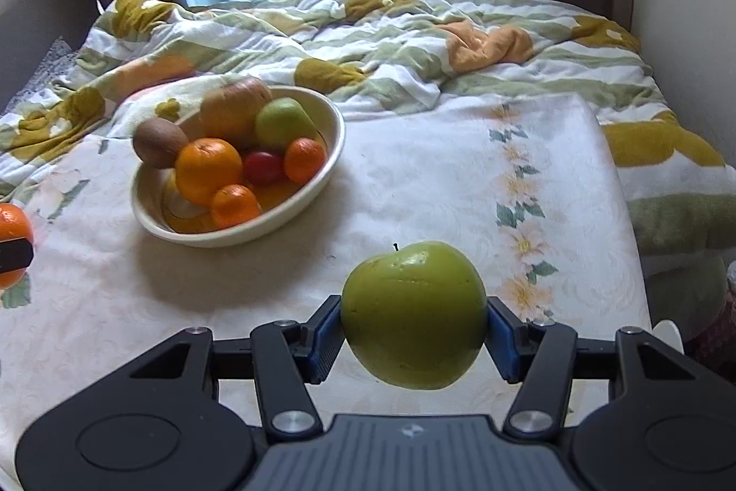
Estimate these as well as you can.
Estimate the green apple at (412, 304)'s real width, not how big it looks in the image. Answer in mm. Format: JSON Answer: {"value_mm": 44}
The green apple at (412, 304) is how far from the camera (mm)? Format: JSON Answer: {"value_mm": 111}
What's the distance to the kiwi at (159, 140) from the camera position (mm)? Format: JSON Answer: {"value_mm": 282}
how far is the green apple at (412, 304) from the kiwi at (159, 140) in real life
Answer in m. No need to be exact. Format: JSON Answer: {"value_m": 0.28}
